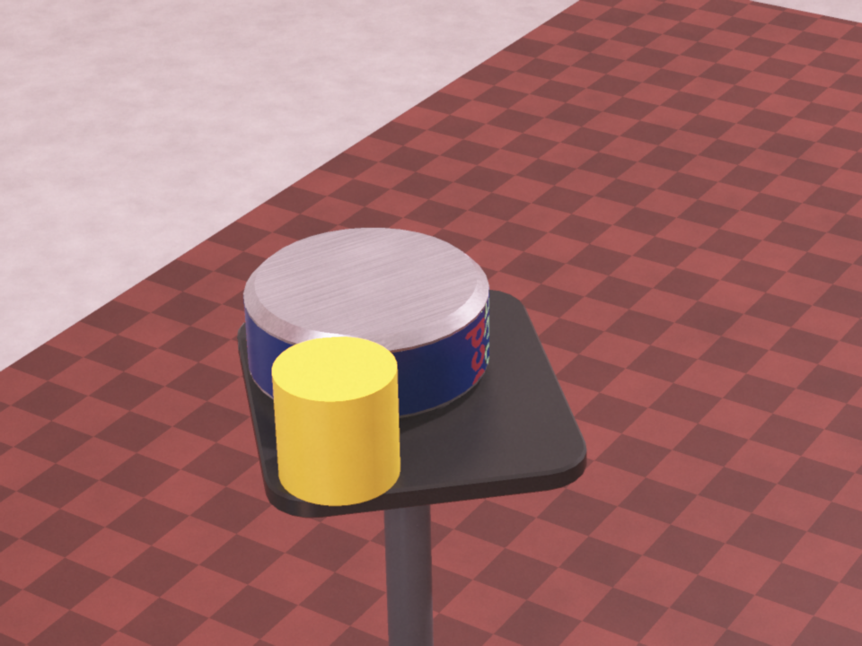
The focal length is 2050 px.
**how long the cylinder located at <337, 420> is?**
I'd put the cylinder located at <337, 420> at 5.5 cm.

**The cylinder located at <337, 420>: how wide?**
About 3.9 cm, judging by the image.

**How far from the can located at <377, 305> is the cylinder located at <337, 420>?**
It's about 6.8 cm.

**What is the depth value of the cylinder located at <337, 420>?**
63.4 cm, roughly.

